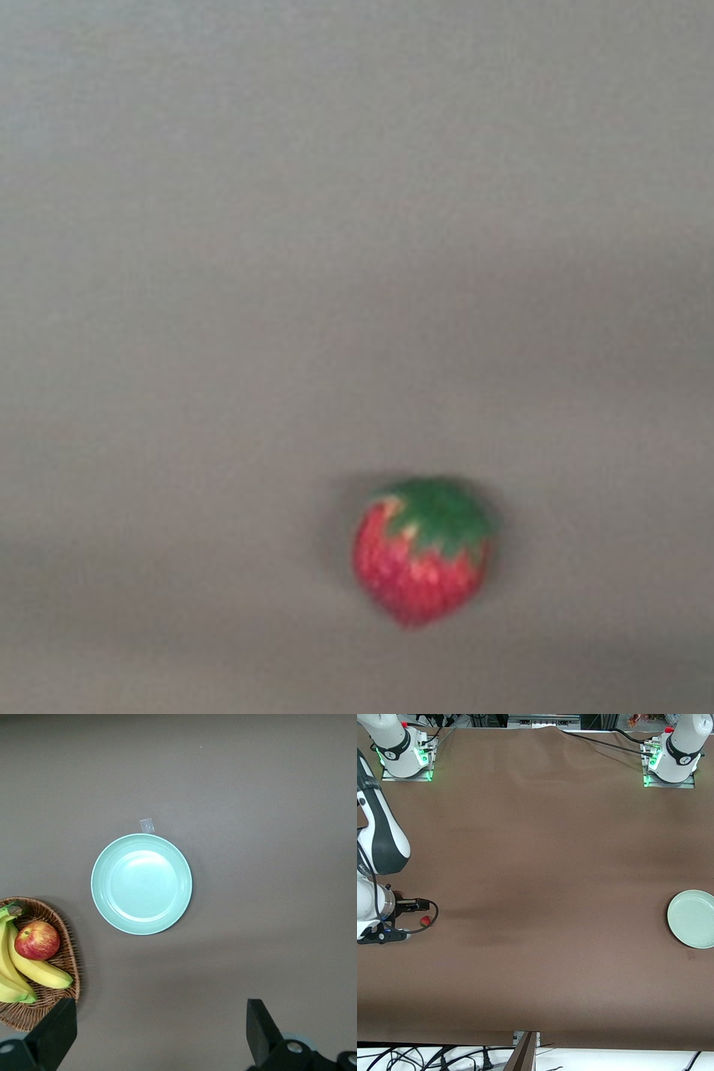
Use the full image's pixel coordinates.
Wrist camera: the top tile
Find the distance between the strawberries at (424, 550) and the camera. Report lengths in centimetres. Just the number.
26.2

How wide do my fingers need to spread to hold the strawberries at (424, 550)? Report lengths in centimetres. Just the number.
3.4

